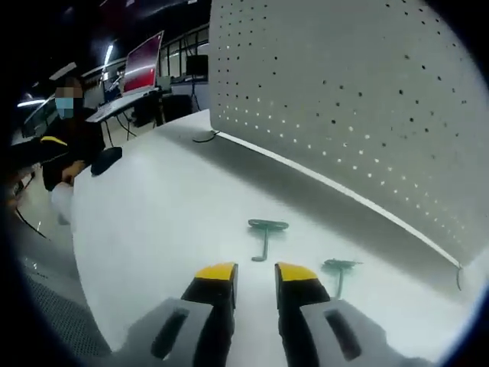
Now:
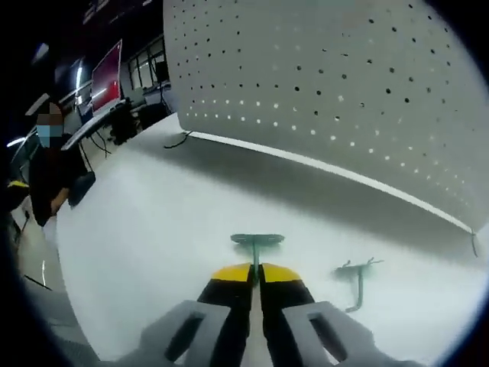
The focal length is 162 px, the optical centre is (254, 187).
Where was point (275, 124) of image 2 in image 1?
[294, 140]
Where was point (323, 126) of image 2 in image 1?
[333, 149]
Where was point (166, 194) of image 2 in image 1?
[194, 181]
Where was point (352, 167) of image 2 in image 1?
[352, 187]
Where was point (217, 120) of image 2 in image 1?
[245, 127]
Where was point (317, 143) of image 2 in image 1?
[326, 162]
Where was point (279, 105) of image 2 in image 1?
[300, 125]
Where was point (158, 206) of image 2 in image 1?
[185, 189]
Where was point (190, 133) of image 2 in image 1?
[218, 133]
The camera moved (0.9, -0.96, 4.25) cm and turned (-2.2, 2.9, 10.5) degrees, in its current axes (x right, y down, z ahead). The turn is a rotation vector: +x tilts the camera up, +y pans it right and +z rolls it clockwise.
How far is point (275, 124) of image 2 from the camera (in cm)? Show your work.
In image 1: (294, 140)
Lens distortion: small
Without the rotation = (294, 140) rotated by (2.2, -2.9, -10.5) degrees = (276, 128)
Disparity in y = 128 - 124 = 4 px, too small to triangulate
Depth ≈ 20.5 cm
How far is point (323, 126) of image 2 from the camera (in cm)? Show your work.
In image 1: (333, 149)
Lens distortion: too large to triangulate
Depth ≈ 17.2 cm
